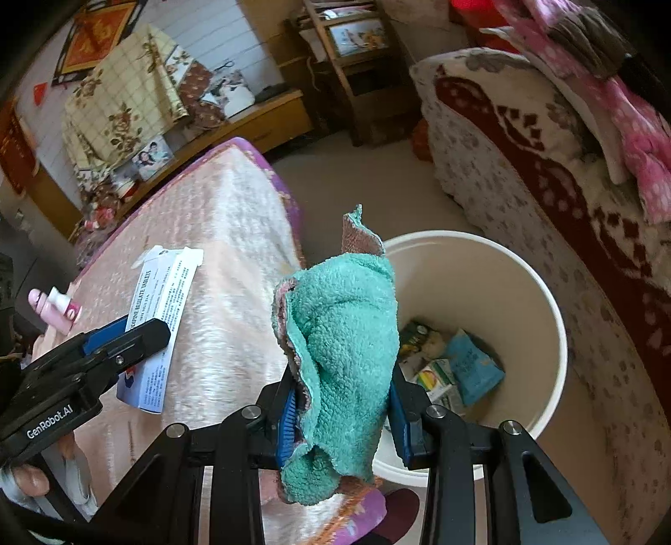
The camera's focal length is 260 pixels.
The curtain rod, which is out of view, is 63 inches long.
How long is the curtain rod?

63 inches

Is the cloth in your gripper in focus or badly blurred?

In focus

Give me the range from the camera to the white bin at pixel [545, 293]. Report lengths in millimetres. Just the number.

197

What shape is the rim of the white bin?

The rim of the white bin is round.

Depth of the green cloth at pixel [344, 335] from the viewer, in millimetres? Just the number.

95

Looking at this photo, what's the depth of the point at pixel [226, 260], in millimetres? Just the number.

278

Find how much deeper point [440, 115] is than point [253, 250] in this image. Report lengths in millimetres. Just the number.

156

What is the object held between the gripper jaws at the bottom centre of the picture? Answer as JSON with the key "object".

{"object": "folded teal cloth"}

